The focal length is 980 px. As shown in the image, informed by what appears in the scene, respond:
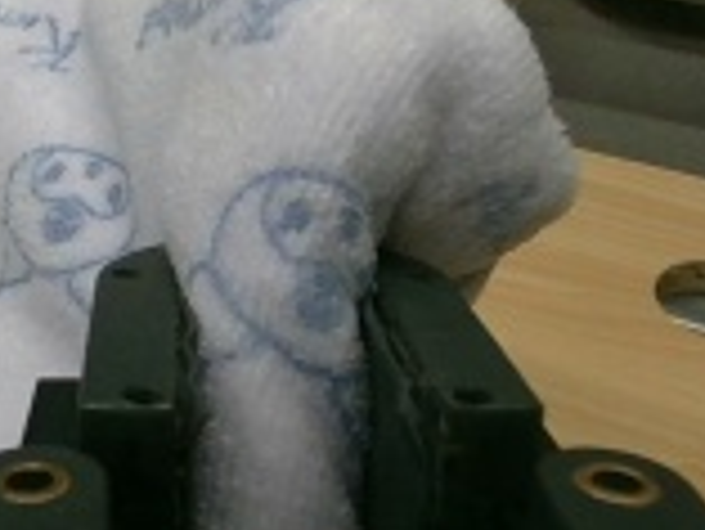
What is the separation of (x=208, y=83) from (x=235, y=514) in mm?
41

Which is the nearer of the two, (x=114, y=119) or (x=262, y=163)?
(x=262, y=163)

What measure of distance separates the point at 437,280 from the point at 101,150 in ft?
0.164

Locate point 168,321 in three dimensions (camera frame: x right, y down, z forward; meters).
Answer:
(-0.016, 0.005, 0.084)

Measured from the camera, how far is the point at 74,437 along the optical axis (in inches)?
3.06

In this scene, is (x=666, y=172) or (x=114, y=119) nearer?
(x=114, y=119)

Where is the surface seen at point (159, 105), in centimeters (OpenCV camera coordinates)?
(-2.2, -1.8, 10.9)

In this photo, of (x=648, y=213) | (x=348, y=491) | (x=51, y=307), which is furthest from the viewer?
(x=648, y=213)

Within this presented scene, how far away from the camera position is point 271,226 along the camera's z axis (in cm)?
8.8

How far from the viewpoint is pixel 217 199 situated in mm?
91

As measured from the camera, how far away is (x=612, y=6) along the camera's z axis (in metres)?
1.917

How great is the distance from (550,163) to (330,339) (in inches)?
1.21

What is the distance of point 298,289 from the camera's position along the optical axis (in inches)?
3.45

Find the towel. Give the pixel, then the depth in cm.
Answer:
(285, 469), 8.5 cm

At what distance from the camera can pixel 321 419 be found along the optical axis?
0.087 meters

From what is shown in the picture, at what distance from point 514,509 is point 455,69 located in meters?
0.041

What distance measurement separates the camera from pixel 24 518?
62mm

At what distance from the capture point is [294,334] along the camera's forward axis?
0.286 feet
